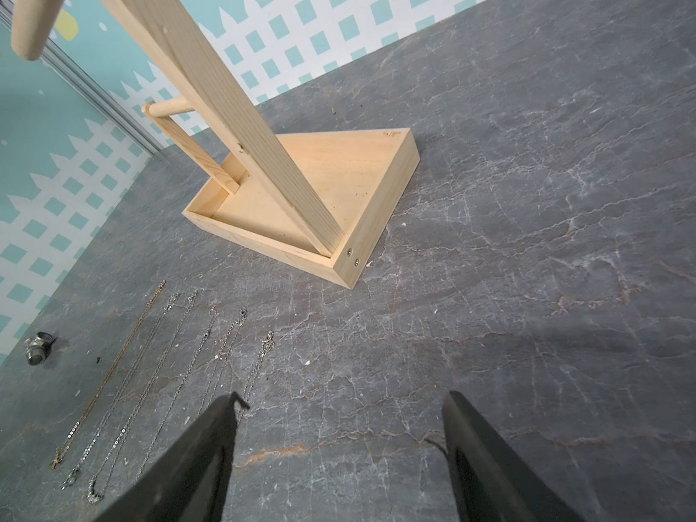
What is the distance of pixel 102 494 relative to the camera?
0.875 ft

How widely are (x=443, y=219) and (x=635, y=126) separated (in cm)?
14.9

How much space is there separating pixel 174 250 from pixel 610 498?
51.2 cm

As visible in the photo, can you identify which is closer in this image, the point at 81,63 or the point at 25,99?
the point at 25,99

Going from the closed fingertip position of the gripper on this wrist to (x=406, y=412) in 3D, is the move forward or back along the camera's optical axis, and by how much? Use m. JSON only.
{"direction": "forward", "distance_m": 0.097}

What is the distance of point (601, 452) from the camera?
148 millimetres

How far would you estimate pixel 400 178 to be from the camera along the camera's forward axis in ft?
0.926

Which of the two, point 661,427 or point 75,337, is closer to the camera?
point 661,427

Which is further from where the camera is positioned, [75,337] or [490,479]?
[75,337]

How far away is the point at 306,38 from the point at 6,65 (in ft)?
2.101

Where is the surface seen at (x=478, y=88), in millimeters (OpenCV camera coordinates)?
(143, -178, 322)

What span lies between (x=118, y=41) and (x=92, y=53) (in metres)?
0.095

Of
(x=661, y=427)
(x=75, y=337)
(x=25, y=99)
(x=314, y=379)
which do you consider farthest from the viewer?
(x=25, y=99)

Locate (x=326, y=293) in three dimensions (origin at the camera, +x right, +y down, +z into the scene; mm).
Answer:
(-21, 28, 271)

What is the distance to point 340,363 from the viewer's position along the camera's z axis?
23.0 cm

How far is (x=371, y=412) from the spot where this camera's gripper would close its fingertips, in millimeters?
117

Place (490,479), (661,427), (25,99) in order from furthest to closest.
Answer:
1. (25,99)
2. (661,427)
3. (490,479)

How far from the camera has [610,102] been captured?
0.242 meters

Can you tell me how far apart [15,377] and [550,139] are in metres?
0.806

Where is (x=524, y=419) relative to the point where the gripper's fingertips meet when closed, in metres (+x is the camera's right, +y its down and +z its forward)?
(0.100, 0.033, 0.070)

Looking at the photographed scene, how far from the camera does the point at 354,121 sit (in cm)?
40.2

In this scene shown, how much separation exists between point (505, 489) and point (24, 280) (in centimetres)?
87.3

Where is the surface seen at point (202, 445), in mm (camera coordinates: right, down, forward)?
(-37, 44, 74)

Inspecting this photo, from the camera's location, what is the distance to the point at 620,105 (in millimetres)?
237

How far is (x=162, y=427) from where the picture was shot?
10.86 inches

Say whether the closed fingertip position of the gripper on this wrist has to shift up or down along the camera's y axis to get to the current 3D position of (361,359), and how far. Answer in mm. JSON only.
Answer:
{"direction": "down", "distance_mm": 22}

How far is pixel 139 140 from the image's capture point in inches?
30.83
